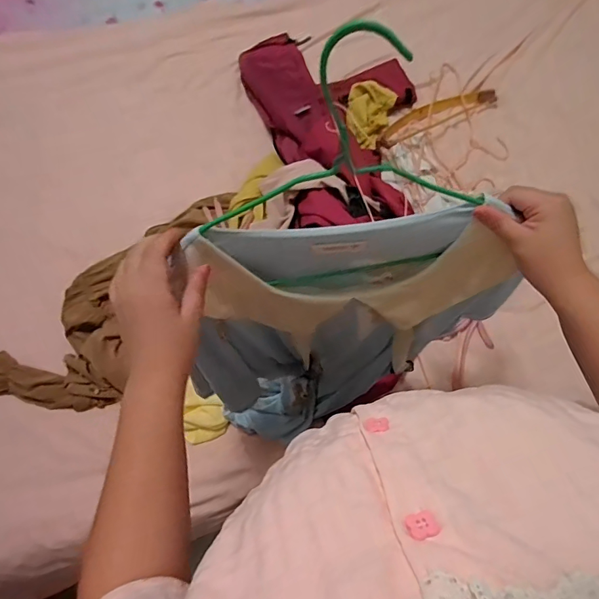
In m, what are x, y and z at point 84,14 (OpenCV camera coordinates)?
(-0.482, -0.644, 1.142)

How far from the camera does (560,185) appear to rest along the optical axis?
0.940 meters

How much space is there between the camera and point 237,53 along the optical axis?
1115 millimetres

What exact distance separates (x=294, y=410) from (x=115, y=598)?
50.4 centimetres

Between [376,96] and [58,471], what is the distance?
101.0 centimetres

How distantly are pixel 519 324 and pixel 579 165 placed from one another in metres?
0.405

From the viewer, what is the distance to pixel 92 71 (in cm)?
108.7

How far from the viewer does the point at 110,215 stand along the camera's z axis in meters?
1.028

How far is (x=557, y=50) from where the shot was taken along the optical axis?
0.980m

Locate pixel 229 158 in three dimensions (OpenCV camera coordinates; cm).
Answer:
(-15.3, -31.5, 106.9)

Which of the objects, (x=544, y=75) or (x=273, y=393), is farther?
(x=544, y=75)

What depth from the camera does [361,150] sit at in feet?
3.256

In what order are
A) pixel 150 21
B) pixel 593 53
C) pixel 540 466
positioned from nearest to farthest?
1. pixel 540 466
2. pixel 593 53
3. pixel 150 21

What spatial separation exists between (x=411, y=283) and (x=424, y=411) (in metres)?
0.225

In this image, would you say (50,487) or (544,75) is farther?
(544,75)

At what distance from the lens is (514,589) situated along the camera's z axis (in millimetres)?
143

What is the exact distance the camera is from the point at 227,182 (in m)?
1.053

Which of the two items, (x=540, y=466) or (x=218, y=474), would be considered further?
(x=218, y=474)

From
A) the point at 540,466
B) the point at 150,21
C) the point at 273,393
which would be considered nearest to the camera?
the point at 540,466

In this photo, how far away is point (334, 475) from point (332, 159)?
0.796m

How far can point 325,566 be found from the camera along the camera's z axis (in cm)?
20.0

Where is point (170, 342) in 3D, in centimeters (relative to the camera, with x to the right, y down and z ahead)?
(-10.7, 4.0, 38.0)

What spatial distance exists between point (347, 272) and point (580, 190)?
755 mm
